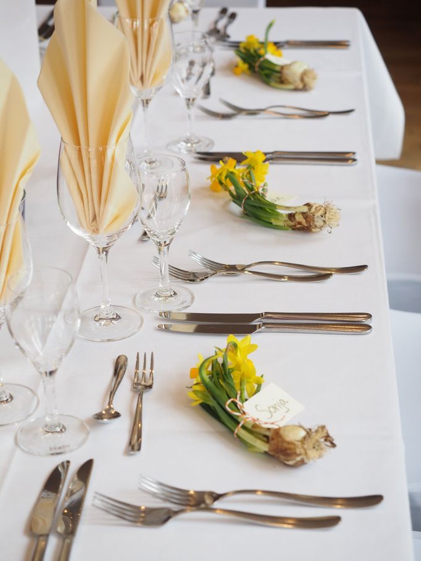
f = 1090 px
Question: the dinner fork seen at (169,513) vs the wine glass seen at (99,220), which is further away
Tell me briefly.
Answer: The wine glass, I'd say.

Question: Please verify whether the lens is less than 18 inches from point (108,394).
Answer: no

Question: Depth of the dinner knife seen at (267,328) from the viewer in inches? No need to be exact. Tell me briefly.
Answer: 45 inches from the camera.

Question: Camera-to-tied floral bundle seen at (239,387) range in inches? No need to be exact. Tell me briefly.
Answer: Close to 41 inches.

Question: Find the distance between point (88,31) and the camera. Report lengths in inches. No need to be exact. Tell me briefly.
Answer: Estimated at 43 inches.

Question: Report the depth value at point (2,211). Report lengths in inches. No need to be exact. Answer in a sentence.
Answer: It's about 41 inches away.

